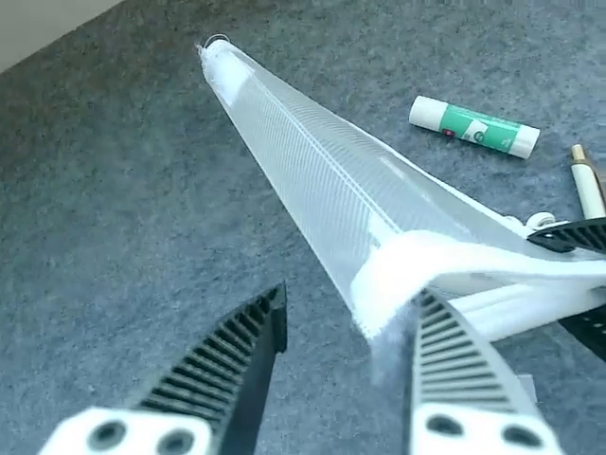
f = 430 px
What's the camera's distance to pixel (134, 330)? Report lengths in centimetres. Use a full sentence.
From the viewpoint of this photo, pixel (134, 330) is 32.8 cm away.
Let me check the distance from pixel (505, 358) to pixel (134, 330). Report lengths in centimetres. Use a full sentence.
The vector from pixel (505, 358) to pixel (134, 330) has a length of 26.0 cm.
Estimate the distance from the camera to pixel (505, 358). Report lengths in centimetres. Use a full sentence.
The z-distance from the camera to pixel (505, 358) is 26.1 cm.
What's the depth to pixel (545, 381)? Report lengths in centimetres. Use a full sentence.
From the lens, pixel (545, 381) is about 25.2 cm away.
is pixel (279, 229) further away than 67 cm from cam
no
Quick one: depth of pixel (330, 398)? Report lengths in centimetres. Use a full sentence.
From where the picture was taken, pixel (330, 398) is about 27.9 cm away.
Give an estimate of the distance between pixel (545, 381) and pixel (508, 400). Report lengths in centimetres. Use a full sentence.
distance from pixel (545, 381) to pixel (508, 400) is roughly 21.1 cm
